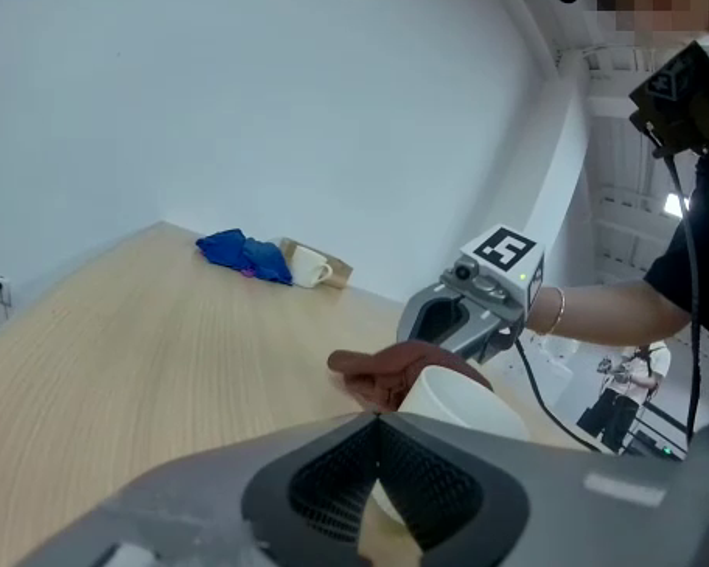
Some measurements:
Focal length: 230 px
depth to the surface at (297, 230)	80 centimeters.
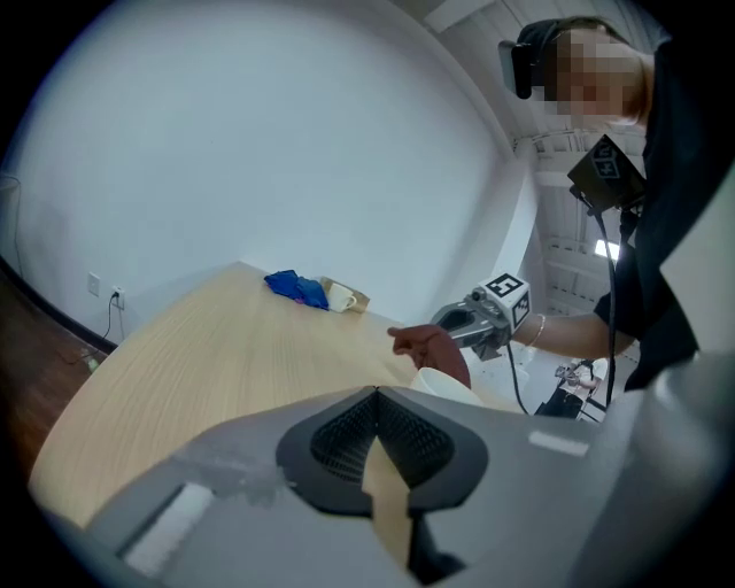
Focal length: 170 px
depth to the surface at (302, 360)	27 centimeters.
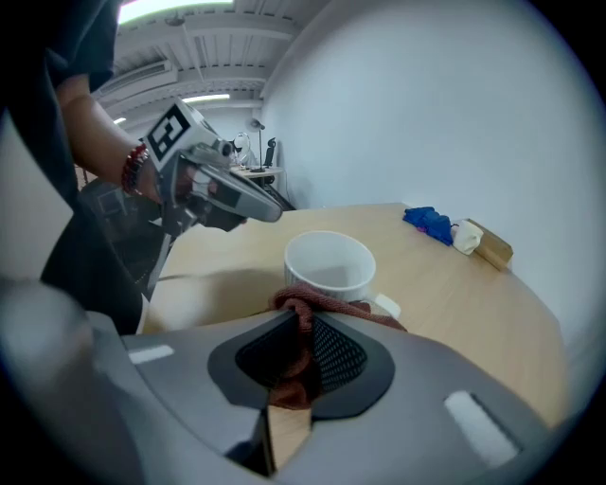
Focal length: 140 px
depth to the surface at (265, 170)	141 centimeters.
